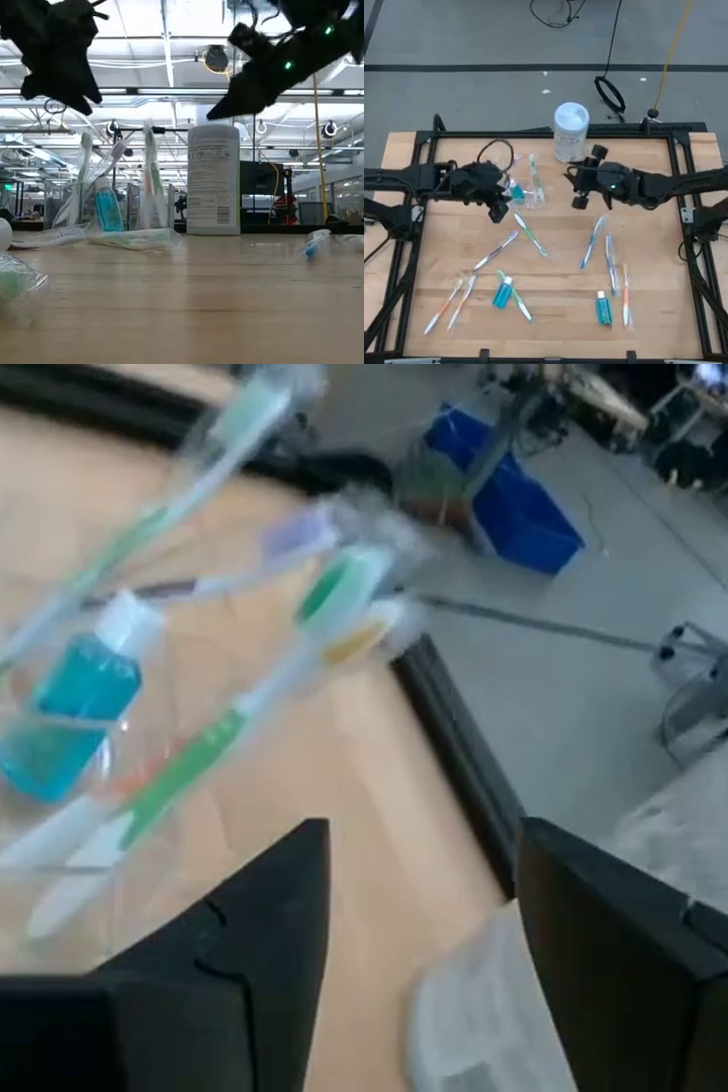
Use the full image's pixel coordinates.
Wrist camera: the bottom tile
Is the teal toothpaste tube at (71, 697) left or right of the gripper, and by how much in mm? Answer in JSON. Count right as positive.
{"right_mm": -125}

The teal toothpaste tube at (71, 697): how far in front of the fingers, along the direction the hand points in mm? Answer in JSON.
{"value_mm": 151}

